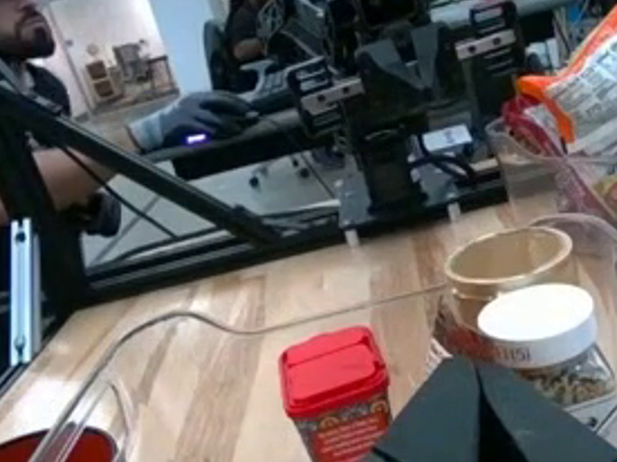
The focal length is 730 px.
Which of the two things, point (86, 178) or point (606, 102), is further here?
point (86, 178)

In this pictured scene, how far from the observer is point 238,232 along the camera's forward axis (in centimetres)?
78.8

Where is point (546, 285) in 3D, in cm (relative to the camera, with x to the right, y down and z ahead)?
(9.7, 2.2, 28.5)

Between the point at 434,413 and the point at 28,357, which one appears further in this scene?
the point at 28,357

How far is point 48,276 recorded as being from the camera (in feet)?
2.597

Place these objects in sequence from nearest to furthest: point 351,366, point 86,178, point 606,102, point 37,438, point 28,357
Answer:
1. point 351,366
2. point 37,438
3. point 606,102
4. point 28,357
5. point 86,178

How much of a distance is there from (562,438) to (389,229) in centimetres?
68.3

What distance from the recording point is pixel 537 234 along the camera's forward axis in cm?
33.1

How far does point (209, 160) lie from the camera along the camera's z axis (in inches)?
50.77

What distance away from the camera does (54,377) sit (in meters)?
0.652

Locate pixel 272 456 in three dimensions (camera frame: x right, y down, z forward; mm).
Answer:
(-20, 134, 434)

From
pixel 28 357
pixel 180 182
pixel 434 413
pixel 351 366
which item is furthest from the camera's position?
pixel 180 182

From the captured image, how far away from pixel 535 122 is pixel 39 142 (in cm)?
52.6

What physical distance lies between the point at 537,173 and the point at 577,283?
0.338m

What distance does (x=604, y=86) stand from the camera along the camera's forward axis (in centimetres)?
54.5

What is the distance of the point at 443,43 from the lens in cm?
54.8

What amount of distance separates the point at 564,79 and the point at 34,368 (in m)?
0.521

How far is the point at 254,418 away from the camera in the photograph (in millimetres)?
483

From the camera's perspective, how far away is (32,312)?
741 millimetres

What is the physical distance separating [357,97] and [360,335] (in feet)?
0.946

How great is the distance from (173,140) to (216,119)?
0.083m

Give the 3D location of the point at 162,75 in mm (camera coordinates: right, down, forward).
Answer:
(-851, -931, 4589)

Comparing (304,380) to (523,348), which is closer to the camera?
(523,348)
